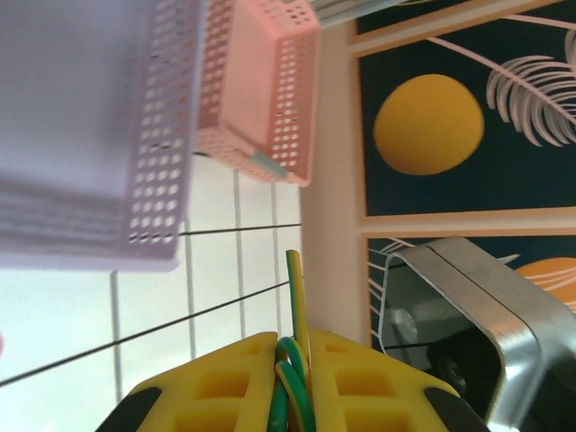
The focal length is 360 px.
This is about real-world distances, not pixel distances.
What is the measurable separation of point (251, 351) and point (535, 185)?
618 millimetres

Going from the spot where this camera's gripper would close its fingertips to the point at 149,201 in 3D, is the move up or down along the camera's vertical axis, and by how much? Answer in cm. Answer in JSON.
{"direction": "up", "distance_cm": 5.0}

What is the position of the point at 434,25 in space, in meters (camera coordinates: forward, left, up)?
(0.617, -0.259, 0.337)

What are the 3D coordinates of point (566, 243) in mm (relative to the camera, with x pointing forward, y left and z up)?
(528, -420, -38)

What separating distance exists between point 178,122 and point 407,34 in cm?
50.6

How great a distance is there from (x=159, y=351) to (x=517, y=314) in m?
0.382

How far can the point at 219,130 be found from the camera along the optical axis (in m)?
0.370

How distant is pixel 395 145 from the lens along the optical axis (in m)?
0.655

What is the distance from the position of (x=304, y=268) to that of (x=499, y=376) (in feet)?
2.201

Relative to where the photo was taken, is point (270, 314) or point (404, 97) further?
point (404, 97)

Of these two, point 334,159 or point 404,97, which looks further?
point 334,159

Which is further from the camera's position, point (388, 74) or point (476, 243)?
point (388, 74)

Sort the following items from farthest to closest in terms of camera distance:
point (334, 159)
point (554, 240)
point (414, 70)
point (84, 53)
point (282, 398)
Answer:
point (334, 159)
point (414, 70)
point (554, 240)
point (84, 53)
point (282, 398)

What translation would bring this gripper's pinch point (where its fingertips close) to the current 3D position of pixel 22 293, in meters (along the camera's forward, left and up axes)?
(0.181, 0.208, -0.025)

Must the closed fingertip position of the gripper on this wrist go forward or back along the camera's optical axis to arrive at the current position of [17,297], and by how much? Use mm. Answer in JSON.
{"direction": "forward", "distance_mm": 178}

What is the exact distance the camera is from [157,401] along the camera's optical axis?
60 millimetres

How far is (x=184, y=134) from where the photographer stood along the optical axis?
329 millimetres

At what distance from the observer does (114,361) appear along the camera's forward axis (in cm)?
34.0

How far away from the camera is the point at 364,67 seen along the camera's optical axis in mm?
682

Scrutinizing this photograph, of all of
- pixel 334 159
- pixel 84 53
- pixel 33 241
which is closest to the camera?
pixel 33 241

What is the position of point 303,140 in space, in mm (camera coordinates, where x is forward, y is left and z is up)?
(553, -27, 120)

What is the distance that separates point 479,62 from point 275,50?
1.117 ft

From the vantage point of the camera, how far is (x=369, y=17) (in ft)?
2.210

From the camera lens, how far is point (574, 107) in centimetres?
52.3

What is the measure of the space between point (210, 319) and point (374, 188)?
39.1 centimetres

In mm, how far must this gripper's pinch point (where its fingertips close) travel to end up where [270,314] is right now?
503

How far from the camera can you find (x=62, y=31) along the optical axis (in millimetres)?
306
